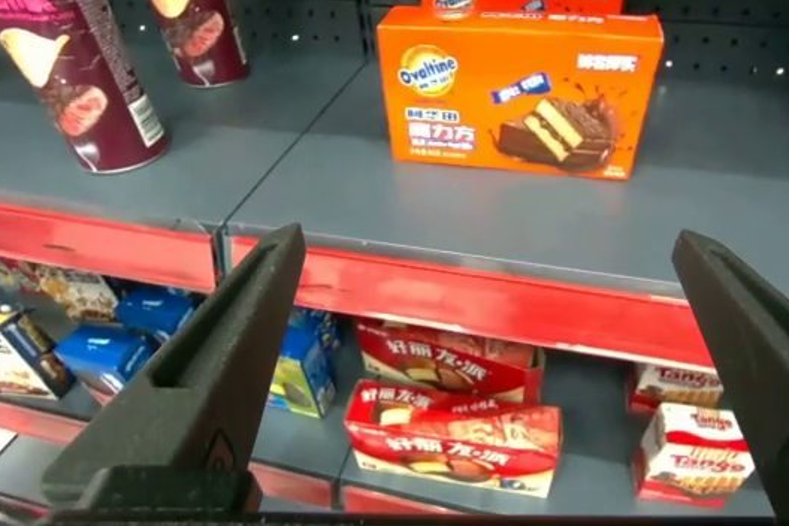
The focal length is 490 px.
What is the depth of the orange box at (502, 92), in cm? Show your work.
Physical size ≈ 17.7 cm
Endpoints: (385, 88), (649, 98)
Size in the image = √((649 − 385)² + (98 − 88)²) = 264 px
Distance = focal length × physical size / size in the image = 490 × 17.7 / 264 = 32.9 cm
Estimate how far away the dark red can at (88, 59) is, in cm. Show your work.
Physical size ≈ 6.4 cm
Endpoints: (39, 93), (120, 38)
Size in the image = √((120 − 39)² + (93 − 38)²) = 98 px
Distance = focal length × physical size / size in the image = 490 × 6.4 / 98 = 32.0 cm
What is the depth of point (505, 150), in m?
0.36
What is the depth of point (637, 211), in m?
0.33
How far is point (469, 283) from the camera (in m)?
0.29
